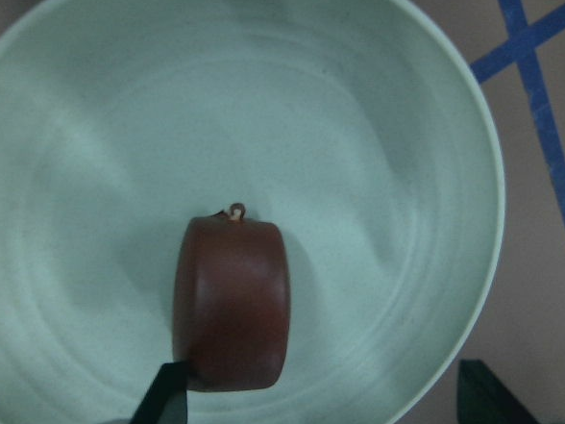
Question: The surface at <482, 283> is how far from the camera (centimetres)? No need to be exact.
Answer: 18 centimeters

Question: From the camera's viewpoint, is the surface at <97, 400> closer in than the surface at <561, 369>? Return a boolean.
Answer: true

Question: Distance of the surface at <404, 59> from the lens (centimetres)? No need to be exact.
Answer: 15 centimeters

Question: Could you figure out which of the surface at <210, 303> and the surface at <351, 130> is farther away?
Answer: the surface at <351, 130>

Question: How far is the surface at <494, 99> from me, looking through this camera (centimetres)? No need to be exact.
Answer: 19 centimeters

